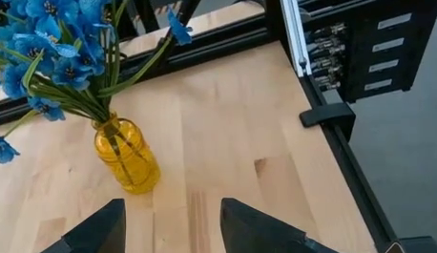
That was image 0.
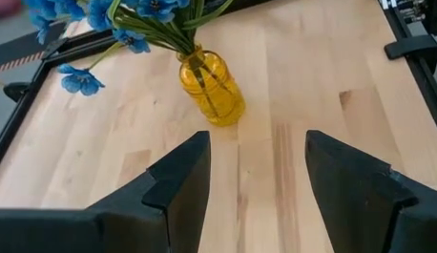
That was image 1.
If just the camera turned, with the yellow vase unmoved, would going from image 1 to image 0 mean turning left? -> no
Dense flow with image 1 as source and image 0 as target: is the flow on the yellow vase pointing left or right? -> left
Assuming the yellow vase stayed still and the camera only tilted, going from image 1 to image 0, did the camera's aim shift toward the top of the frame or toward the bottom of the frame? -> toward the top of the frame
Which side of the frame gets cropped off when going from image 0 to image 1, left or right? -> right
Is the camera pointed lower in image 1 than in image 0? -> yes
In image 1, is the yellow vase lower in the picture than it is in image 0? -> no
